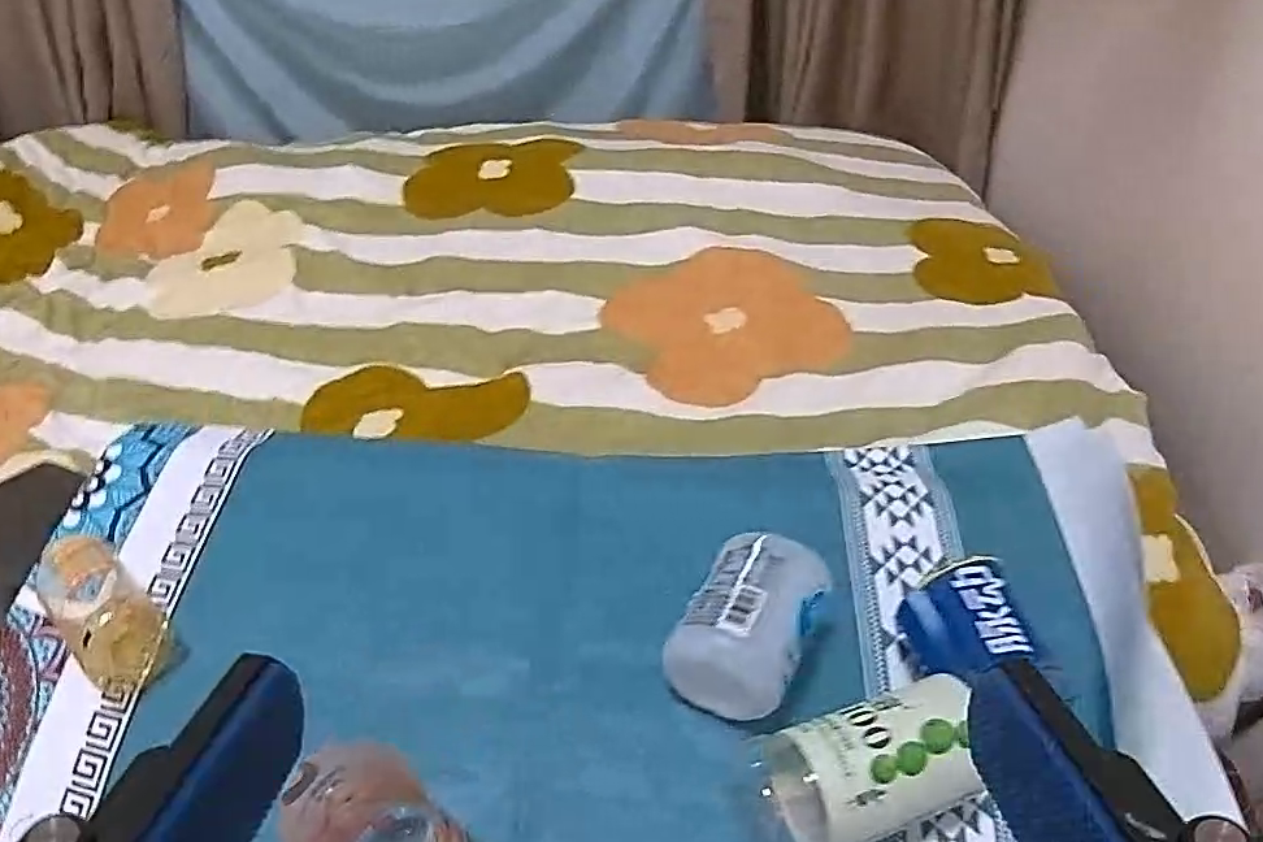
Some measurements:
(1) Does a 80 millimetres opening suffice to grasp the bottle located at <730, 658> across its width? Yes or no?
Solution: Yes.
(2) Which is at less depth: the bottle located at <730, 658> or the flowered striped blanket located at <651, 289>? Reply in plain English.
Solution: Closer: the bottle
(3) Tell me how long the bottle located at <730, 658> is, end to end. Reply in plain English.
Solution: 89 millimetres end to end.
